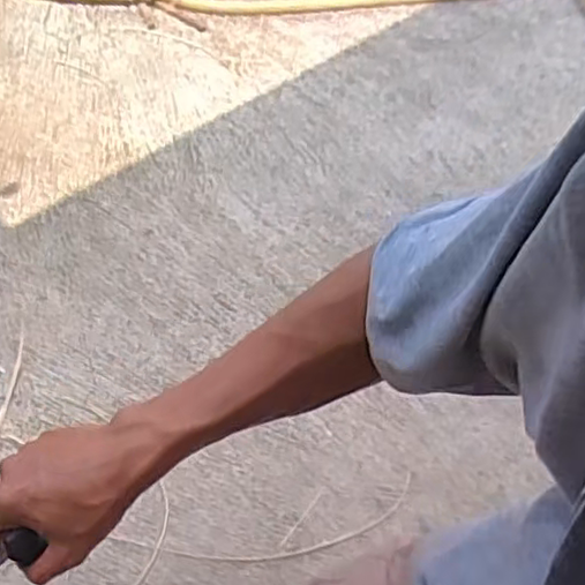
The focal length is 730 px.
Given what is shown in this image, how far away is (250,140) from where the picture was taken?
3.770 feet

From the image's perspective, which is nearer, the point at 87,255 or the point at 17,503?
the point at 17,503

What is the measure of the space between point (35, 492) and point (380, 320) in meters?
0.245

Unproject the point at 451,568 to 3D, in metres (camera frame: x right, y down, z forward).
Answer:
(0.098, 0.177, 0.480)

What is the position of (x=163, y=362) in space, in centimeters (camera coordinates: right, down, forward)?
(-16.1, 8.8, 88.8)

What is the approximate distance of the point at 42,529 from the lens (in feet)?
1.484

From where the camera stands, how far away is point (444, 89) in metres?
1.262

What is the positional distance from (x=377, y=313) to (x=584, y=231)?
15.3cm

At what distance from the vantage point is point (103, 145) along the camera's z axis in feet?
3.619

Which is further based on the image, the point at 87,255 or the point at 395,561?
the point at 87,255

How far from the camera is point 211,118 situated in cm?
117.5

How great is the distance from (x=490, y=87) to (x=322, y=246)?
0.460m

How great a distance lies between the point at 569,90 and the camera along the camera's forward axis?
4.072ft

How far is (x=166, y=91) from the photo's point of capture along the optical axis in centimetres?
119.8

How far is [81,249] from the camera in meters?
0.977

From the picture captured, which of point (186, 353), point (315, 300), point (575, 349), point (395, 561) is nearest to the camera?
point (575, 349)

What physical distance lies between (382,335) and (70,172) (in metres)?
0.777

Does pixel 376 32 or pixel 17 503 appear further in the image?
pixel 376 32

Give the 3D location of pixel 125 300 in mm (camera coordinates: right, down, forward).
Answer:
(-220, 11, 937)

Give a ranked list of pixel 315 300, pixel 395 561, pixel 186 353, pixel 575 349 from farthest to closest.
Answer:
pixel 186 353, pixel 395 561, pixel 315 300, pixel 575 349

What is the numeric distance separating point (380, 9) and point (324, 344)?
1.058 metres

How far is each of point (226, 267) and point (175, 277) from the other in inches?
2.76

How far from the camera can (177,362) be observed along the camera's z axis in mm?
891
